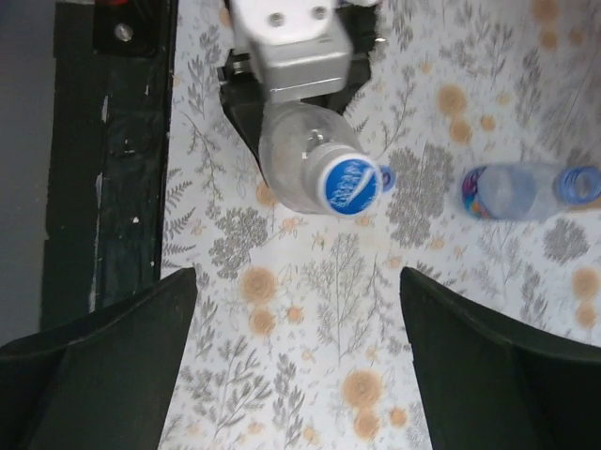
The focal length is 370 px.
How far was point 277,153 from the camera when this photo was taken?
194 millimetres

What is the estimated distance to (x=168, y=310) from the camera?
0.385ft

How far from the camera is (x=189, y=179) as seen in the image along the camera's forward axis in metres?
0.42

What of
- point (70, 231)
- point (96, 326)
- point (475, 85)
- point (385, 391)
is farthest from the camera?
point (475, 85)

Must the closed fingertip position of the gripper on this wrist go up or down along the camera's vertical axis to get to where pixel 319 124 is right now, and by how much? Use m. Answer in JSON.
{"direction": "up", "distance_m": 0.073}

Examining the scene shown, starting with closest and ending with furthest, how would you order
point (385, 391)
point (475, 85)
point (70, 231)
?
point (70, 231)
point (385, 391)
point (475, 85)

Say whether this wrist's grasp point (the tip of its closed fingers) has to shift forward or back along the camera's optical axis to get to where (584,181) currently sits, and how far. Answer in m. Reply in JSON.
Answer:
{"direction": "forward", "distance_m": 0.148}

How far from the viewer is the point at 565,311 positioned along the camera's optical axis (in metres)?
0.46

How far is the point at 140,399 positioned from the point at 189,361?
1.110 feet

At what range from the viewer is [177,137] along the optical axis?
1.371ft

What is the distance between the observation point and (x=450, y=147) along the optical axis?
452 millimetres

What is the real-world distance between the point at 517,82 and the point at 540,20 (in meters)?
0.09

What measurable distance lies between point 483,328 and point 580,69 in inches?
21.88

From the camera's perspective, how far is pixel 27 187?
1.314ft

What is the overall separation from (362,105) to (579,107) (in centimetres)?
28.9

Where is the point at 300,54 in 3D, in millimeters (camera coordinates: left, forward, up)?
(0, 158, 75)

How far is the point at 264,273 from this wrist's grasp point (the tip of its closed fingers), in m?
0.28

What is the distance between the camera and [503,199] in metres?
0.36

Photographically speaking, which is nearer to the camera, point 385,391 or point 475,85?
point 385,391

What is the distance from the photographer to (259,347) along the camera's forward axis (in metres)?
0.42

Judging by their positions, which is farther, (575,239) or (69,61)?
(575,239)

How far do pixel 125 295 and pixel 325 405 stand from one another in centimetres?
25.9

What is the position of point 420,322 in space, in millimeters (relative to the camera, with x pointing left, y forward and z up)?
(-40, 123, -32)

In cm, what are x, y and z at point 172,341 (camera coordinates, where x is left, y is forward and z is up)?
(4.3, 12.2, -3.7)

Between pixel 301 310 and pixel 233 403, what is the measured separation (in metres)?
0.13

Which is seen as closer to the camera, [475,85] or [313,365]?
[313,365]

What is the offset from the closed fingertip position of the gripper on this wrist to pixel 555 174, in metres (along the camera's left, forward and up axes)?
(-0.218, 0.161, 0.065)
